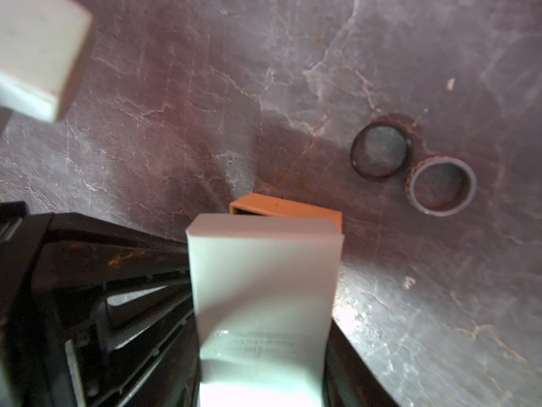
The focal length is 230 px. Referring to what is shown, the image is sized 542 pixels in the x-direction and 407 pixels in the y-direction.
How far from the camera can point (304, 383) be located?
3.30 inches

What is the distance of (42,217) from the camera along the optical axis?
0.279 ft

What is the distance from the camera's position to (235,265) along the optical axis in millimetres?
75

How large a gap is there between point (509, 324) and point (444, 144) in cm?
7.8

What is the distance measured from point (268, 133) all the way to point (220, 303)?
7.6cm

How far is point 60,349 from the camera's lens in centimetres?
6.4

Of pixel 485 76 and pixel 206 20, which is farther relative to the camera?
pixel 206 20

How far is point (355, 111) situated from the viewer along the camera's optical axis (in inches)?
4.01

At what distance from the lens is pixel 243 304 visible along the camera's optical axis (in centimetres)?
7.8

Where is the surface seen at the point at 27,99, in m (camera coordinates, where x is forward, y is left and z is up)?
(0.053, 0.061, 0.024)

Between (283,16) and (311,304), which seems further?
(283,16)

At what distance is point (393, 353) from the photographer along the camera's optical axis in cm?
12.3

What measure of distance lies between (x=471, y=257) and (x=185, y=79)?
15.7cm

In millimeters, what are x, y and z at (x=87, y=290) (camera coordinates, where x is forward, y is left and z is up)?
(68, 58, -25)

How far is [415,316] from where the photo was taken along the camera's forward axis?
115 mm

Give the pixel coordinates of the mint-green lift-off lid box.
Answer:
(263, 278)

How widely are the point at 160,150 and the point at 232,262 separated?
95 millimetres

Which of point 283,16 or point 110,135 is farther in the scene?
point 110,135
